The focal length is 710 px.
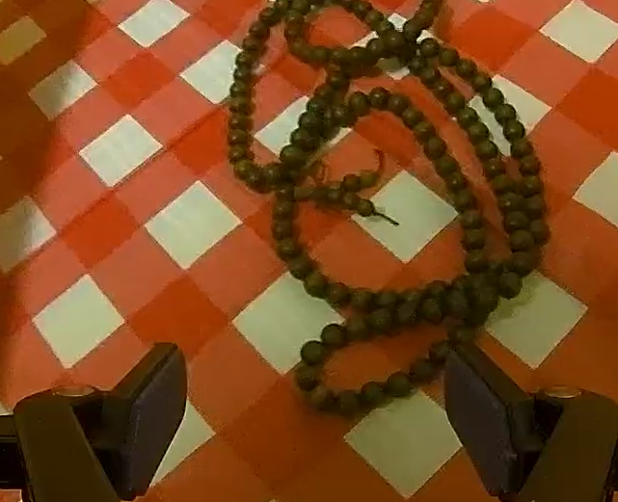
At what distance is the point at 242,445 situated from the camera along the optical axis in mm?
221

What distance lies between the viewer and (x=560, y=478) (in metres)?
0.074

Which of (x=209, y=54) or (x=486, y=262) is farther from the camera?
(x=209, y=54)

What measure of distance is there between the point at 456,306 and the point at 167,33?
0.633ft

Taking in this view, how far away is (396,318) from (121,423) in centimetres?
14.4

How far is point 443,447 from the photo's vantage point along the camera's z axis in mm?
208

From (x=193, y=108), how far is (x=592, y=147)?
16.1 centimetres

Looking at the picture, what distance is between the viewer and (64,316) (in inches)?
10.08

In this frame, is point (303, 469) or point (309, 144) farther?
point (309, 144)

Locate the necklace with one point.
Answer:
(385,175)

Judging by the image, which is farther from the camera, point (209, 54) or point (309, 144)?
point (209, 54)

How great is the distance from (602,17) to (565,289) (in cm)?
12.5

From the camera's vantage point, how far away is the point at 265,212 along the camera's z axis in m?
0.263

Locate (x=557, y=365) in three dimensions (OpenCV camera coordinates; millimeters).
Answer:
(76, 36, 212)

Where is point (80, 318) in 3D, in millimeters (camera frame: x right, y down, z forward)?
(-83, 26, 254)

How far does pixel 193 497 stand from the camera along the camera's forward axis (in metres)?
0.215

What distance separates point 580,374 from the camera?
0.685ft

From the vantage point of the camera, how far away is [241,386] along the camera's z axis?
0.231m
